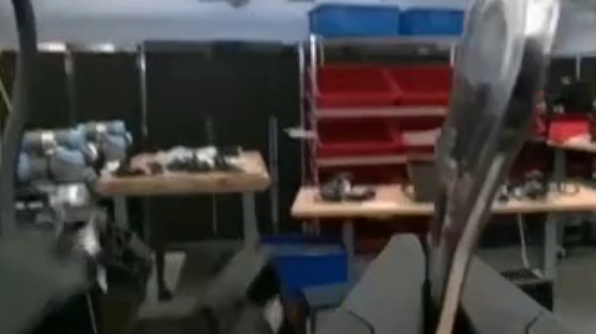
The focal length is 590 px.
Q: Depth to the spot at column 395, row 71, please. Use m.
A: 4.11 m.
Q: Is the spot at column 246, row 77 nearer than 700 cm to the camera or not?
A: Yes.
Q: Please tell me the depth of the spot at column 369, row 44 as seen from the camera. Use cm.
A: 403 cm.
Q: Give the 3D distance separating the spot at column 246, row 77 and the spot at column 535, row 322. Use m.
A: 4.47 m.
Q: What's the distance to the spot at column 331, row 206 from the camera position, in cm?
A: 321 cm.
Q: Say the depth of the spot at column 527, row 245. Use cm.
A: 341 cm.
